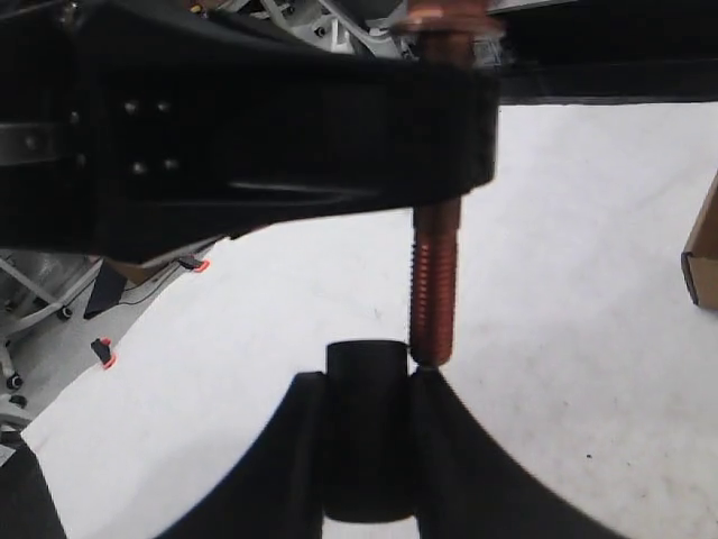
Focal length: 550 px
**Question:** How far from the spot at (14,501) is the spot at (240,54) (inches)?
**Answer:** 23.9

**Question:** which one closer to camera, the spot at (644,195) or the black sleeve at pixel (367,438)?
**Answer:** black sleeve at pixel (367,438)

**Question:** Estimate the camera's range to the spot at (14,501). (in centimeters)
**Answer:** 54.4

